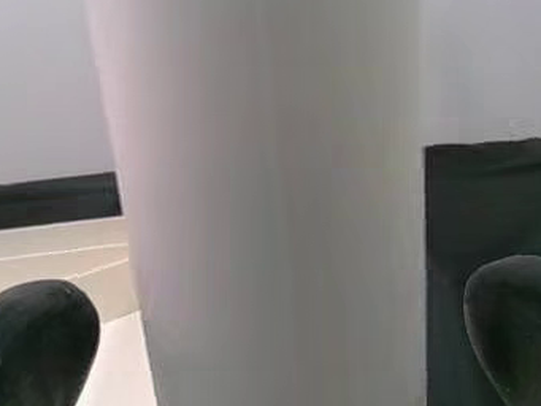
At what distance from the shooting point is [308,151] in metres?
0.07

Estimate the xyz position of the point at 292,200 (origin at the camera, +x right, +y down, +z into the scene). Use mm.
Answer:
(2, 0, 70)

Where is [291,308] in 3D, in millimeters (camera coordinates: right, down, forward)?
(2, 12, 73)

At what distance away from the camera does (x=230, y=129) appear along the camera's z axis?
0.221 feet

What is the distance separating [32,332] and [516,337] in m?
0.06

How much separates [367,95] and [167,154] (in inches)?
0.88

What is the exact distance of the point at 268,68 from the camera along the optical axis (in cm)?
6.6

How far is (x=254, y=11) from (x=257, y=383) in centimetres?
4.1

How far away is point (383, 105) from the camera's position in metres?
0.07

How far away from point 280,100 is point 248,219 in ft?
0.04

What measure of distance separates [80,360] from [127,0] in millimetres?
52

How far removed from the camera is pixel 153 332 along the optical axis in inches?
3.28

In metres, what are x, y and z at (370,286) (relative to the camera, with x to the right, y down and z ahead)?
(0.012, 0.010, 0.077)

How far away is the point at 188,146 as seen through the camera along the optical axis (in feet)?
0.23

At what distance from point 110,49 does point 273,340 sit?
0.124 feet

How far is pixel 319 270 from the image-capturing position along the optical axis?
0.239 ft

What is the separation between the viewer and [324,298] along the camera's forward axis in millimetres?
73

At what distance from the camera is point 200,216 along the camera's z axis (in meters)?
0.07
